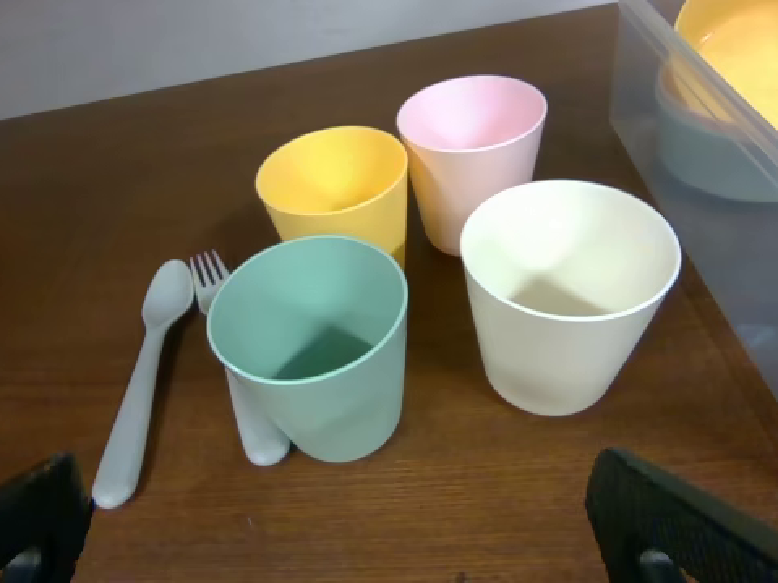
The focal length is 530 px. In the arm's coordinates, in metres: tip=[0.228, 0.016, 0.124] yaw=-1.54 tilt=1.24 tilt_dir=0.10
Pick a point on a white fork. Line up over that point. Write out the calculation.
White fork: pixel (265, 439)
Where the gripper would land: below the image
Gap right in the image ≈ -0.062 m
Gap up in the image ≈ 0.084 m
Image right, in the arm's axes = (cos(yaw), sin(yaw)) = (cos(-1.54), sin(-1.54)) = (0.031, -1.000)
Image up, in the arm's axes = (-sin(yaw), cos(yaw)) = (1.000, 0.031)
Move = gap right · image right + gap up · image up = -0.062 · (0.031, -1.000) + 0.084 · (1.000, 0.031) = (0.082, 0.065) m
Target = tip + move = (0.228, 0.016) + (0.082, 0.065) = (0.310, 0.081) m
Distance to move = √(0.082² + 0.065²) = 0.105 m
Lined up already (within 0.02 m)? 0.105 ≥ 0.02, so no
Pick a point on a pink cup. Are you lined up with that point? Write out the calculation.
Pink cup: pixel (469, 120)
Where the gripper would land: below the image
Gap right in the image ≈ 0.061 m
Gap up in the image ≈ 0.247 m
Image right, in the arm's axes = (cos(yaw), sin(yaw)) = (cos(-1.54), sin(-1.54)) = (0.031, -1.000)
Image up, in the arm's axes = (-sin(yaw), cos(yaw)) = (1.000, 0.031)
Move = gap right · image right + gap up · image up = 0.061 · (0.031, -1.000) + 0.247 · (1.000, 0.031) = (0.249, -0.053) m
Target = tip + move = (0.228, 0.016) + (0.249, -0.053) = (0.477, -0.037) m
Distance to move = √(0.249² + (-0.053)²) = 0.255 m
Lined up (within 0.02 m)? 0.255 ≥ 0.02, so no
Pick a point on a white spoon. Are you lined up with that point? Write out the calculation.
White spoon: pixel (170, 292)
Where the gripper would land: below the image
Gap right in the image ≈ -0.134 m
Gap up in the image ≈ 0.190 m
Image right, in the arm's axes = (cos(yaw), sin(yaw)) = (cos(-1.54), sin(-1.54)) = (0.031, -1.000)
Image up, in the arm's axes = (-sin(yaw), cos(yaw)) = (1.000, 0.031)
Move = gap right · image right + gap up · image up = -0.134 · (0.031, -1.000) + 0.190 · (1.000, 0.031) = (0.186, 0.140) m
Target = tip + move = (0.228, 0.016) + (0.186, 0.140) = (0.414, 0.156) m
Distance to move = √(0.186² + 0.140²) = 0.233 m
Lined up (within 0.02 m)? 0.233 ≥ 0.02, so no
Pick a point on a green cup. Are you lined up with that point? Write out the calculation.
Green cup: pixel (307, 314)
Where the gripper would land: below the image
Gap right in the image ≈ -0.035 m
Gap up in the image ≈ 0.126 m
Image right, in the arm's axes = (cos(yaw), sin(yaw)) = (cos(-1.54), sin(-1.54)) = (0.031, -1.000)
Image up, in the arm's axes = (-sin(yaw), cos(yaw)) = (1.000, 0.031)
Move = gap right · image right + gap up · image up = -0.035 · (0.031, -1.000) + 0.126 · (1.000, 0.031) = (0.125, 0.039) m
Target = tip + move = (0.228, 0.016) + (0.125, 0.039) = (0.353, 0.055) m
Distance to move = √(0.125² + 0.039²) = 0.131 m
Lined up (within 0.02 m)? 0.131 ≥ 0.02, so no
